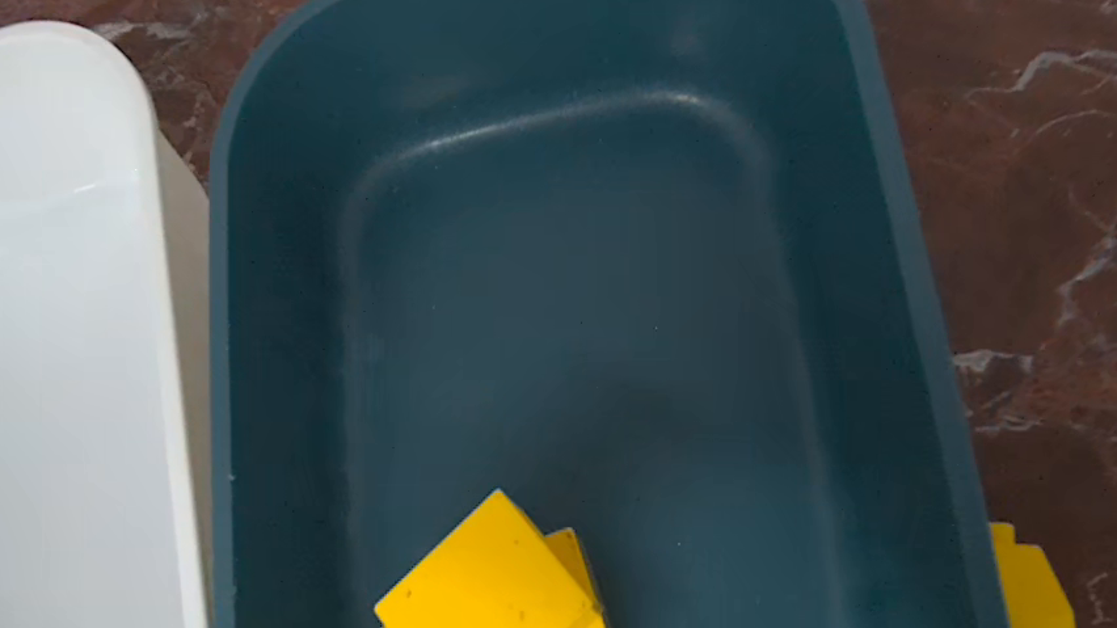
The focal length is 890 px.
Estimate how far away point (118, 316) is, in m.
0.310
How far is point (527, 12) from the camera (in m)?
0.250
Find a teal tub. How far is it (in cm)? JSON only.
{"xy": [567, 236], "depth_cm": 27.5}
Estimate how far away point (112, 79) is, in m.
0.258
